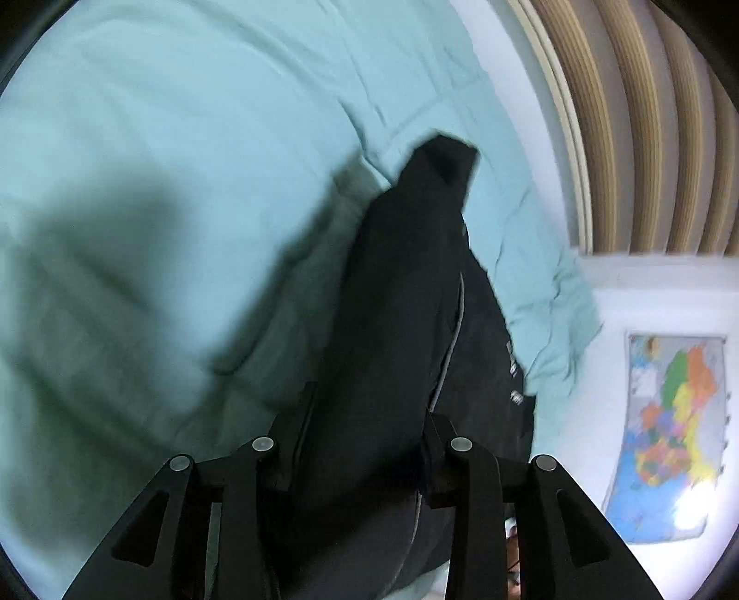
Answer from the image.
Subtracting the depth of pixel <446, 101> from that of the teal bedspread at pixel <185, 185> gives -27.0 centimetres.
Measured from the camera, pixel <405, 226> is 13.0 centimetres away.
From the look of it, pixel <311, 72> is 13.8 centimetres from the camera.
